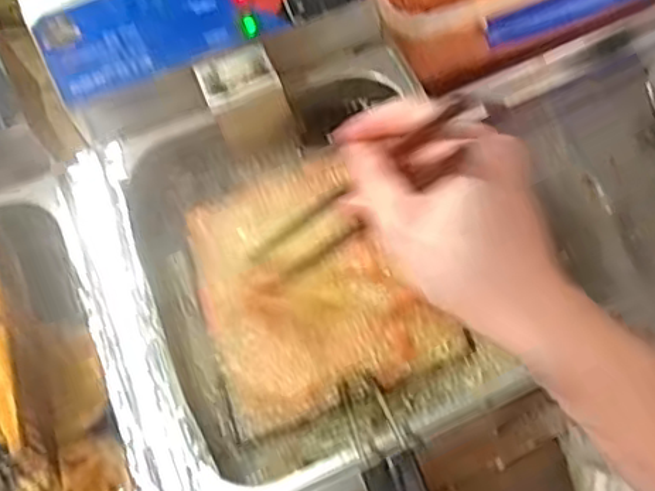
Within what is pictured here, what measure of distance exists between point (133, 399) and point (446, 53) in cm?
42.5

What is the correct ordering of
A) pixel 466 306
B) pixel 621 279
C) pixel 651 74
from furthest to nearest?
pixel 621 279 > pixel 651 74 > pixel 466 306

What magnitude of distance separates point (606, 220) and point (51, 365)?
59.8 cm

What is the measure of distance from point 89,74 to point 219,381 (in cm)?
25.3

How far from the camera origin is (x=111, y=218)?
0.64 metres

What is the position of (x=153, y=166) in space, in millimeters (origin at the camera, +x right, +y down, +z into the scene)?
(-146, -69, 694)

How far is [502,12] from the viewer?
29.68 inches

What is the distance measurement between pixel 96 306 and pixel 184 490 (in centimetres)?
15.3

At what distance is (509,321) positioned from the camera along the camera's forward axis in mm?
355

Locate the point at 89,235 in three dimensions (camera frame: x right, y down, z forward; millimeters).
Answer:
(-181, -10, 642)

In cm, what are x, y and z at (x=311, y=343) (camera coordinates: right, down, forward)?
(-0.9, 7.0, 59.7)

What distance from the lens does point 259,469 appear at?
0.58m

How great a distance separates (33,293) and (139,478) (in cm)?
18.3

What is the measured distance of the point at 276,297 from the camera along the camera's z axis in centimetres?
60.8

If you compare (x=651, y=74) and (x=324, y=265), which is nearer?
(x=324, y=265)

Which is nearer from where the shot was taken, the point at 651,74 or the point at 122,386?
the point at 122,386

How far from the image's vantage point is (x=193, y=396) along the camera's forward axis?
0.61m

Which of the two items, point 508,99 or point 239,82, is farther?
point 508,99

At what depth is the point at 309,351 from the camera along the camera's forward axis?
0.60 metres

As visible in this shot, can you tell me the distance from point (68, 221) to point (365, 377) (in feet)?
0.87

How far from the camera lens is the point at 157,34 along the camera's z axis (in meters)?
0.62

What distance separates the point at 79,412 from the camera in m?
0.63

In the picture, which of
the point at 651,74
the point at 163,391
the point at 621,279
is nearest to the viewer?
the point at 163,391
